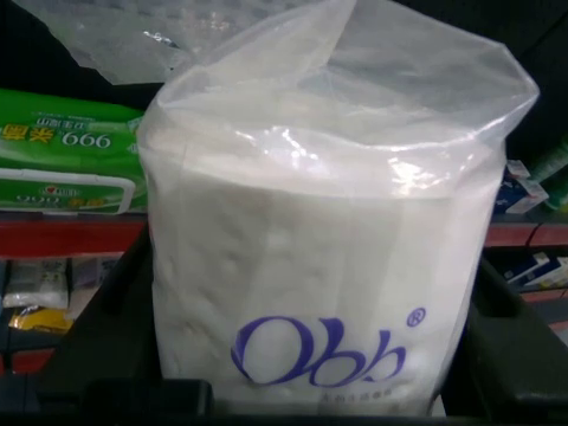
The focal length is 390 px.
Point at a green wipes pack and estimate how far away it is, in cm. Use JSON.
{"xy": [18, 152], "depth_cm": 28.3}
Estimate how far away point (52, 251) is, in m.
0.381
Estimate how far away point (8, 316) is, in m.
0.674
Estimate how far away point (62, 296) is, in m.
0.697
